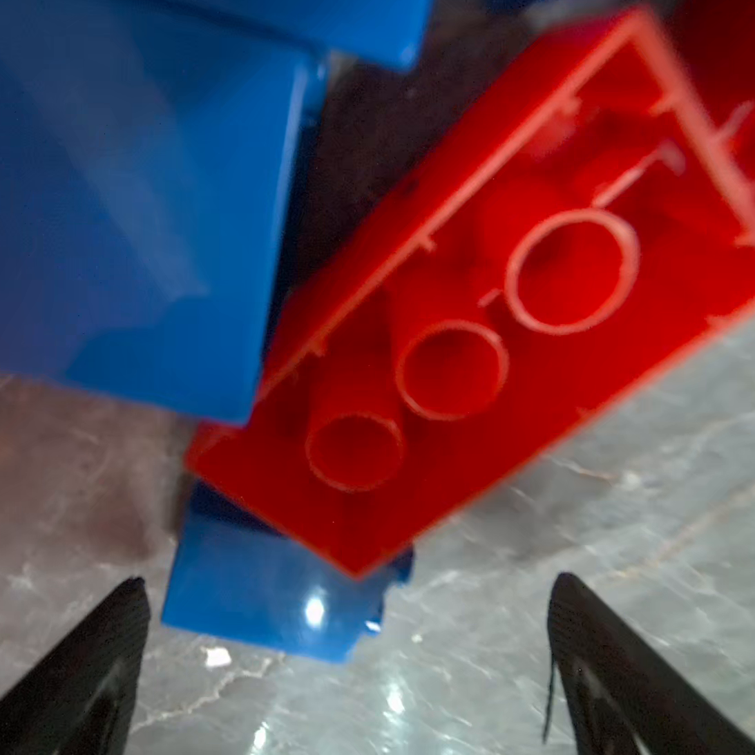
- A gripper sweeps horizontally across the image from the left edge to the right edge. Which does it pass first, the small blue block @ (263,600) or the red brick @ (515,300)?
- The small blue block
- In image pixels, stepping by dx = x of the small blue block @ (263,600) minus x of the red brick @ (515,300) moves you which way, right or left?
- Left
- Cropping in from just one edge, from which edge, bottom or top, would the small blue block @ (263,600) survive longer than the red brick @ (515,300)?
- Top
